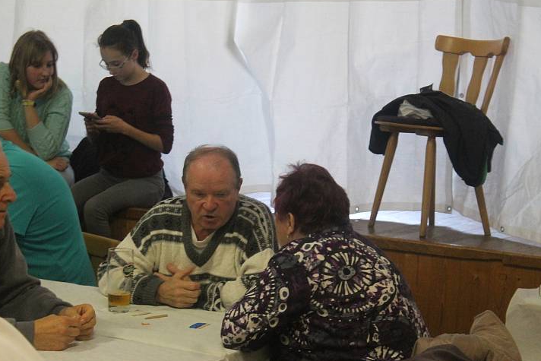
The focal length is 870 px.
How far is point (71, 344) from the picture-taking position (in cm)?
211

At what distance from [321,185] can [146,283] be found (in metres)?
0.59

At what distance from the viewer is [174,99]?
17.0 feet

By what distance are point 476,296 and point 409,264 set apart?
0.31 metres

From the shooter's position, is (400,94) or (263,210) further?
(400,94)

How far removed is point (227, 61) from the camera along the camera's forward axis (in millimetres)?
5092

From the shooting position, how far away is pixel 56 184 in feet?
9.88

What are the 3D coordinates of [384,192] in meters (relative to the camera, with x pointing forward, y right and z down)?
(4.62, 0.60, 0.06)

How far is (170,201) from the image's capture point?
2.80 meters

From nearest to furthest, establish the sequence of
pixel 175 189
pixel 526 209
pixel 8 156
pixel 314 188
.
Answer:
pixel 314 188
pixel 8 156
pixel 526 209
pixel 175 189

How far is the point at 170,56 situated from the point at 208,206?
2.72 m

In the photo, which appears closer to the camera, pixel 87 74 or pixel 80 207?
pixel 80 207

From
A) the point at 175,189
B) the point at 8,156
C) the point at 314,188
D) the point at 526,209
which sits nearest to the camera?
the point at 314,188

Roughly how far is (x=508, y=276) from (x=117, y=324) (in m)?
1.89

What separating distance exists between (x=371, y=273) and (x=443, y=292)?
1498mm

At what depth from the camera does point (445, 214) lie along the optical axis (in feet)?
15.6

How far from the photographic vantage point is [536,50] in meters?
4.24

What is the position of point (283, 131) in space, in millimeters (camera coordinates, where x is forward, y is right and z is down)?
(4791, 69, -271)

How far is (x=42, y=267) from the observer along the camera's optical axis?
2.99 m

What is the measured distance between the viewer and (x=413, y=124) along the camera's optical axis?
4.04m

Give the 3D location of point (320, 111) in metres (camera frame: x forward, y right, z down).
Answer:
(4.73, 0.27, -0.37)

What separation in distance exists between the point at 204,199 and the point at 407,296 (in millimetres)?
686
